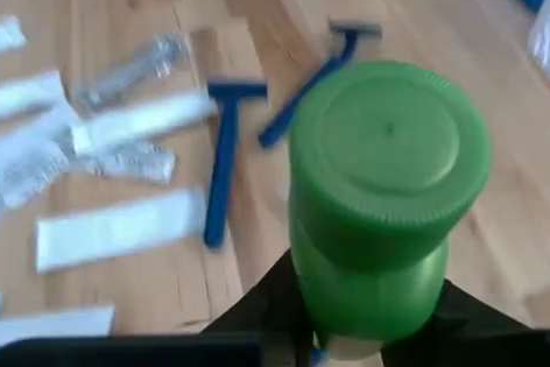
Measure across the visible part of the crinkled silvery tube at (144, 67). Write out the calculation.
Physical span ≈ 8.0 cm
Endpoints: (89, 108), (182, 40)
Span in the image = √((182 − 89)² + (108 − 40)²) = 115 px
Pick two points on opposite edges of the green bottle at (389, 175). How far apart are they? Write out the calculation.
Physical span ≈ 4.6 cm
Endpoints: (389, 62), (389, 341)
Span in the image = 341 − 62 = 279 px
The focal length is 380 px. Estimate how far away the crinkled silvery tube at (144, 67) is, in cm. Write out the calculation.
Depth = focal length × physical span ÷ span in the image = 380 × 8.0 ÷ 115 = 26.4 cm
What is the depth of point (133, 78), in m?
0.258
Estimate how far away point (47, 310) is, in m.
0.189
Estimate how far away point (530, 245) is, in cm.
20.2
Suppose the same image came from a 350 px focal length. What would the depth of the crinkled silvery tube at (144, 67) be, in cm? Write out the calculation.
Depth = focal length × physical span ÷ span in the image = 350 × 8.0 ÷ 115 = 24.3 cm
